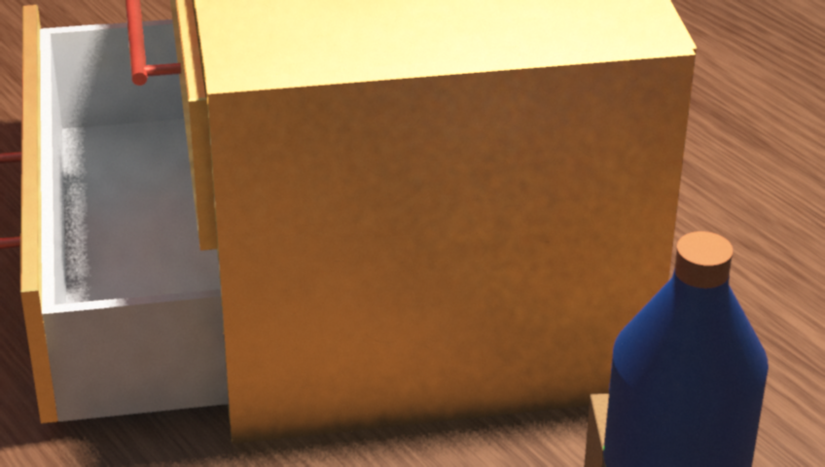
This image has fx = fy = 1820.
depth of point x=349, y=293	1.2 metres
lens-to-point x=273, y=300 distance	1.2 metres
farther from viewpoint point x=737, y=46 vs point x=570, y=273	Point x=737, y=46
